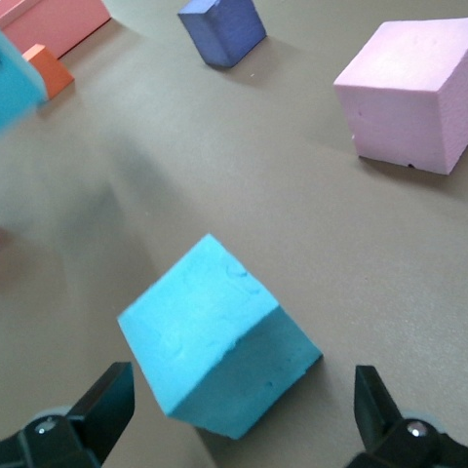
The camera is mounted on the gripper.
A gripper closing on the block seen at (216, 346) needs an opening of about 8cm.
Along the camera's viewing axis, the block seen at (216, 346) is 15cm out.
